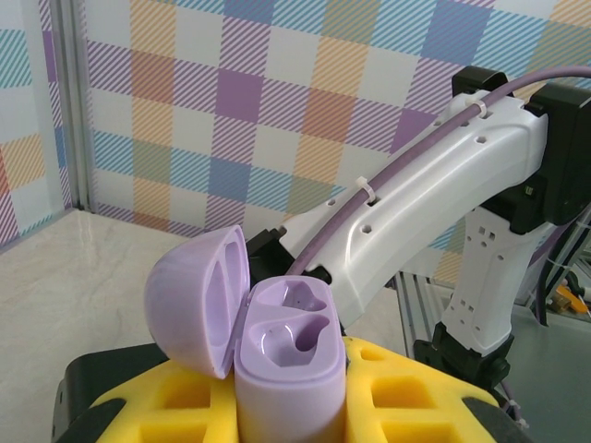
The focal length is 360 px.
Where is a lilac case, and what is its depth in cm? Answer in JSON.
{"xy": [278, 329], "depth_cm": 7.0}
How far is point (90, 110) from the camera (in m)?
0.76
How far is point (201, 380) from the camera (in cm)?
6.7
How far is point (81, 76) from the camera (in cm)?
71.7
